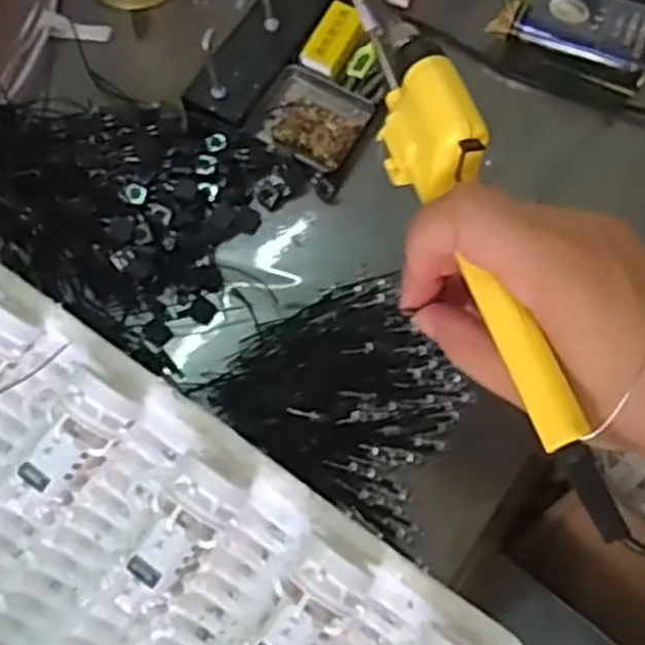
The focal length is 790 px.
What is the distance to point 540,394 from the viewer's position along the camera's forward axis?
0.261m

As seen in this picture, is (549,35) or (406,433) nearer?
(406,433)

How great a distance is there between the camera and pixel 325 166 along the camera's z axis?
18.10 inches

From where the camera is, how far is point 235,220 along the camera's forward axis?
45.5 centimetres

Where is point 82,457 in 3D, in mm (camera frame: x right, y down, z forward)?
(-107, 60, 374)

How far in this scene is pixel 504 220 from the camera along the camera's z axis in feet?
0.831

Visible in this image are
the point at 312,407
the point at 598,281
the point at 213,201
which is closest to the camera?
the point at 598,281

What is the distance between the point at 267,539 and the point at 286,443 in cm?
4.6

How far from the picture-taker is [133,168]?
17.59 inches

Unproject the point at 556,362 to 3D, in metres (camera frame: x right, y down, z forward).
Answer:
(0.079, 0.013, 0.262)

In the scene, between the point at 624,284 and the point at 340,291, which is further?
the point at 340,291

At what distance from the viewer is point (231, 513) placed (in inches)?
14.08

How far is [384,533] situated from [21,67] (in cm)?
34.8

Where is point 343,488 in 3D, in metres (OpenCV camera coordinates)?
(0.011, 0.080, 0.394)

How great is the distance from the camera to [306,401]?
405 millimetres

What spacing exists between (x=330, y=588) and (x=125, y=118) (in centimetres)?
28.7

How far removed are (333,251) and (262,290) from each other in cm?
4.5

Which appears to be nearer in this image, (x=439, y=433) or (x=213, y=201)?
(x=439, y=433)

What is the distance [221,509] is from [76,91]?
10.80 inches

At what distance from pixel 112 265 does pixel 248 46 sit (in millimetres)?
155

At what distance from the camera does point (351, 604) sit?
338 millimetres

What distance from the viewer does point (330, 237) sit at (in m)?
0.450

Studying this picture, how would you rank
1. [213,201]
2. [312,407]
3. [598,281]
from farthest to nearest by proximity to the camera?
[213,201], [312,407], [598,281]
